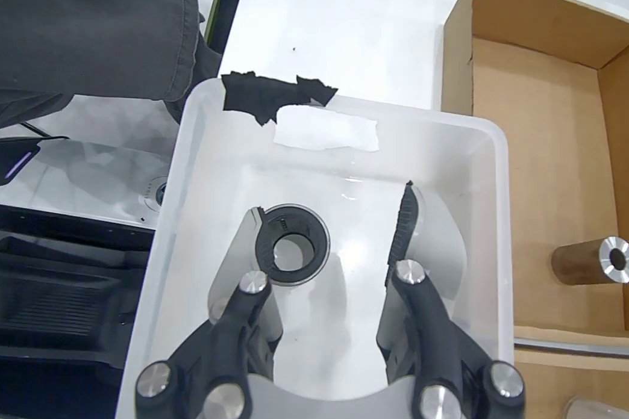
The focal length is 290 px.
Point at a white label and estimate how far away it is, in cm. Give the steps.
Location: (324, 136)
Endpoints: (276, 124), (377, 136)
Apparent span = √((377 - 276)² + (136 - 124)²) = 102 px
Physical span ≈ 7.1 cm
Distance from the camera = focal length · physical span / apparent span = 290 · 7.1 / 102 = 20.2 cm
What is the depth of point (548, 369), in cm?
24.3
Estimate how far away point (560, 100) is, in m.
0.315
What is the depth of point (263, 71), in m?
0.286
